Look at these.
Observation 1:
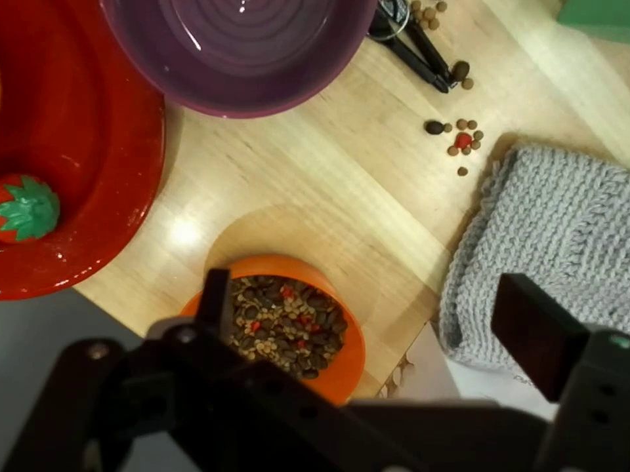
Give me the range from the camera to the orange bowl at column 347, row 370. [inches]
approx. 12.4 inches
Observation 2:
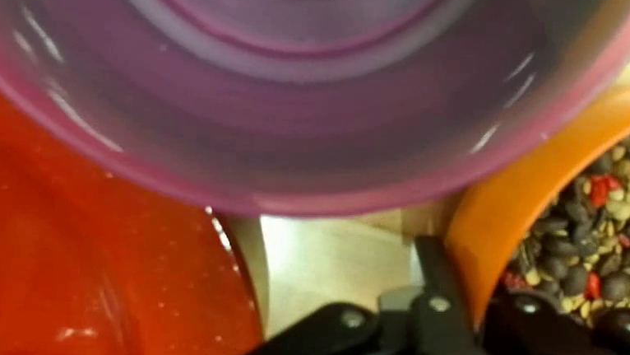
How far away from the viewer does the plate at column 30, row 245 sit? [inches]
approx. 6.8 inches
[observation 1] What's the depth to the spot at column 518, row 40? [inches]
approx. 10.5 inches
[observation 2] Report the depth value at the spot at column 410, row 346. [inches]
approx. 4.5 inches
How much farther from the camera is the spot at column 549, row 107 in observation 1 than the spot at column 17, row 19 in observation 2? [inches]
7.0 inches
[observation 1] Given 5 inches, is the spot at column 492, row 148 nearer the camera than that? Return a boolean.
false
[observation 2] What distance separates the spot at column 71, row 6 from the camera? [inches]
approx. 4.6 inches
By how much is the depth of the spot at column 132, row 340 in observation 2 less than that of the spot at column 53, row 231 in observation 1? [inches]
4.8 inches
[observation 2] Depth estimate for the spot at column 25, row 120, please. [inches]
approx. 5.7 inches
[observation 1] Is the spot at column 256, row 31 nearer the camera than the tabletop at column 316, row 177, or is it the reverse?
the spot at column 256, row 31
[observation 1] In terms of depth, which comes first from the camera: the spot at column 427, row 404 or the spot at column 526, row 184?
the spot at column 427, row 404
